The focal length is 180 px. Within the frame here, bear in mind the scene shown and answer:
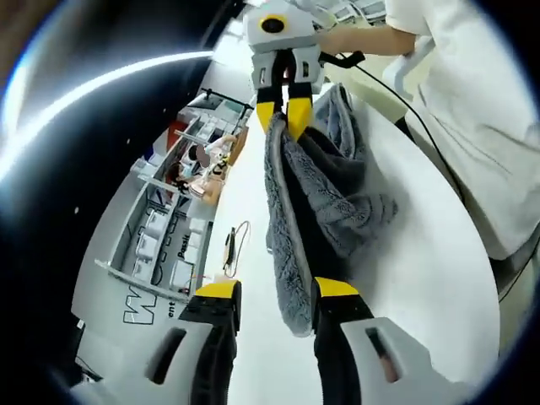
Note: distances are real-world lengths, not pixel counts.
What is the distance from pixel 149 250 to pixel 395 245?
2.35 metres

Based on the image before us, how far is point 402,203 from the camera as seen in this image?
15.6 cm

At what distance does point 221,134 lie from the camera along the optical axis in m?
4.05

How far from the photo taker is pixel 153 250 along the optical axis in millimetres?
1768

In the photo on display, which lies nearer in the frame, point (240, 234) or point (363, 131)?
point (363, 131)

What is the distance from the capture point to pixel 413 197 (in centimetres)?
14.5

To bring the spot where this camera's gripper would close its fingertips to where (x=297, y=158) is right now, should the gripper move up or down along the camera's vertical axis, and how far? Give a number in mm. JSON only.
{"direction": "up", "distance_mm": 88}

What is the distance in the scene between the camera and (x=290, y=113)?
15.3cm

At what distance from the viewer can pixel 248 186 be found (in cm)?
76.0

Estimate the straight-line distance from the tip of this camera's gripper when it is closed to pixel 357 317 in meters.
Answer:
0.07

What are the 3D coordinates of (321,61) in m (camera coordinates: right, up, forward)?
(0.054, 0.163, 0.152)

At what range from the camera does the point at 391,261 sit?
0.14 m

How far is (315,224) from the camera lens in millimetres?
156

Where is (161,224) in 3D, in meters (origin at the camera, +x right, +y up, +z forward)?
(-1.483, -0.283, 2.009)

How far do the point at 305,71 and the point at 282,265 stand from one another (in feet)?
0.62

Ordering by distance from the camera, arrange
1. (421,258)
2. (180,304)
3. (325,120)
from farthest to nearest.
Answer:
(180,304), (325,120), (421,258)

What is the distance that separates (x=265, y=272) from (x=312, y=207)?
272 mm

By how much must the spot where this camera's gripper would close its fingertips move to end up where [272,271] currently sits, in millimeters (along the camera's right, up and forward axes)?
(-2, -88, 222)

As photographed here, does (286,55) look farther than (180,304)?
No

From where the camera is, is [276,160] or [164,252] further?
[164,252]

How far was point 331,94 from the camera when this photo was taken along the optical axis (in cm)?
27.7

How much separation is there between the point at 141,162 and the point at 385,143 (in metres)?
3.30

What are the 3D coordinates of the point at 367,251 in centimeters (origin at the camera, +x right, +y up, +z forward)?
(10.5, -5.4, 17.8)

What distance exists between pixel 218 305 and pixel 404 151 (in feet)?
0.77

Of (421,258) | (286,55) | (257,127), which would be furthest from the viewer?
(257,127)

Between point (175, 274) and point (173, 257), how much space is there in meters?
0.46

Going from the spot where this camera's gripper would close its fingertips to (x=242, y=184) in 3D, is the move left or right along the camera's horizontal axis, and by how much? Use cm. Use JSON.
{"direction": "left", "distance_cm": 15.8}
